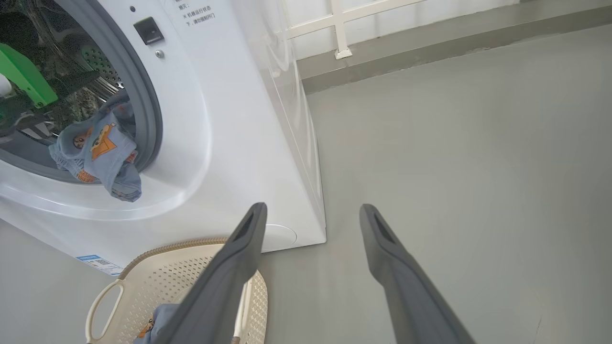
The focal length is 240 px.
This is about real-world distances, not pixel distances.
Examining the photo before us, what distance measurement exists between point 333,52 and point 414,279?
1.126 m

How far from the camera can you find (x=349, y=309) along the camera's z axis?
1.342ft

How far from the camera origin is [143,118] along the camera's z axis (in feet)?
0.952

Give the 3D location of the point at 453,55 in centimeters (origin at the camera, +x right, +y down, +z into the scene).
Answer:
(57.0, -45.2, 90.1)

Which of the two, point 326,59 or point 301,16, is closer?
point 301,16

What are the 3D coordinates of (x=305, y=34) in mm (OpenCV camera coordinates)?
(-9, -573, 977)

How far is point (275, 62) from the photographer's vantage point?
0.319 metres

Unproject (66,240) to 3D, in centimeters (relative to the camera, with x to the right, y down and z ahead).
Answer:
(-49.1, 14.2, 45.0)

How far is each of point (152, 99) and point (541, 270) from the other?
62.7 centimetres

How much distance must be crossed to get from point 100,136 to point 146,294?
345mm

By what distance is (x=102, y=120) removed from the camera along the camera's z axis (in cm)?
31.7

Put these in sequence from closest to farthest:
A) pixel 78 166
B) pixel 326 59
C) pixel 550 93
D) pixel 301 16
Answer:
1. pixel 78 166
2. pixel 550 93
3. pixel 301 16
4. pixel 326 59

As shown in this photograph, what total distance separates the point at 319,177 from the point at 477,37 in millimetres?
855

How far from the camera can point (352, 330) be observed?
0.386 metres

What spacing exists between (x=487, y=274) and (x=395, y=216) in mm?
184

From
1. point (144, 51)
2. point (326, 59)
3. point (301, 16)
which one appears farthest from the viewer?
point (326, 59)

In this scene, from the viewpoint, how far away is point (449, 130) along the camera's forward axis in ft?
2.112

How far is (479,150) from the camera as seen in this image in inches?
22.34

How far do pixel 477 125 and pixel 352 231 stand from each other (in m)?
0.455

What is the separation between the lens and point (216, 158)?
1.044 ft

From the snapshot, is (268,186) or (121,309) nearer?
(268,186)

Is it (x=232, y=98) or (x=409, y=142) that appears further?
(x=409, y=142)

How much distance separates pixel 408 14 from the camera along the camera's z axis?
3.216ft
